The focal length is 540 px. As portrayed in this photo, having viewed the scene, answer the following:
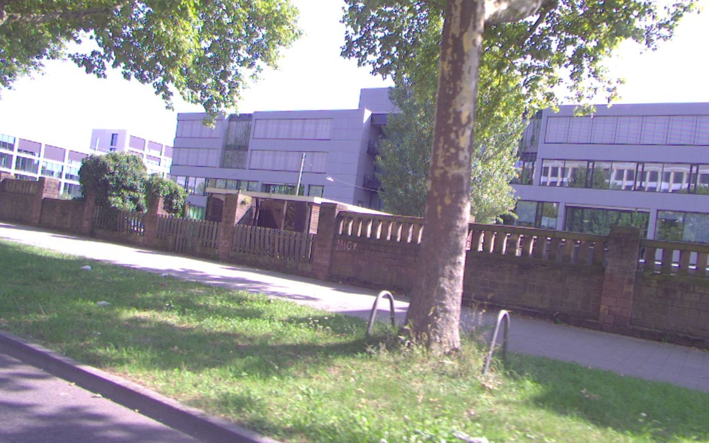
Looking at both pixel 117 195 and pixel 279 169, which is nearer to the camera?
pixel 117 195

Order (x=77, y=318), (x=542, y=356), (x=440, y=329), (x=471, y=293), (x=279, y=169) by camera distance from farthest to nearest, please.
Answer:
(x=279, y=169), (x=471, y=293), (x=542, y=356), (x=77, y=318), (x=440, y=329)

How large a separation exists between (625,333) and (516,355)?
20.8ft

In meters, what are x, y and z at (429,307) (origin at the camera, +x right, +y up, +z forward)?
(0.92, -1.00, 6.52)

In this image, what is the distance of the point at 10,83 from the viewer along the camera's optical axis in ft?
101

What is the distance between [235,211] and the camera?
21089 millimetres

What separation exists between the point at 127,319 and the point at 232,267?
39.7 ft

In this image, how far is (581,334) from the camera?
12.3 m

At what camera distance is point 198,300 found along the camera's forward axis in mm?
9824

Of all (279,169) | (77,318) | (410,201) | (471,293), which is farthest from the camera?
(279,169)

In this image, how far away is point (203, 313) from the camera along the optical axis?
27.6 ft

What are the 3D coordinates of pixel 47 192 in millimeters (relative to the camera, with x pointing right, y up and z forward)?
(-15821, 1397, 29338)

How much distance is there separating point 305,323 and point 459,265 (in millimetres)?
3003

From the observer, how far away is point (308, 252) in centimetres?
1888

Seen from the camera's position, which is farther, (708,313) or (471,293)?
(471,293)

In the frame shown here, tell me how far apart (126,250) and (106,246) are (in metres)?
1.41

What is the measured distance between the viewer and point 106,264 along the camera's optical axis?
14.8 meters

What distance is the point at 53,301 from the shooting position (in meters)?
8.01

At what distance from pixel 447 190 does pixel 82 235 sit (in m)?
24.5

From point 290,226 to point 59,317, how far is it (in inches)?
555

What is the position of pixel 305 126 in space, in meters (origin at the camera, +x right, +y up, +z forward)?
(-5.65, 10.68, 65.43)

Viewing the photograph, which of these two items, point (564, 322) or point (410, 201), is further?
point (410, 201)

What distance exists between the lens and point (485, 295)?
1515 centimetres
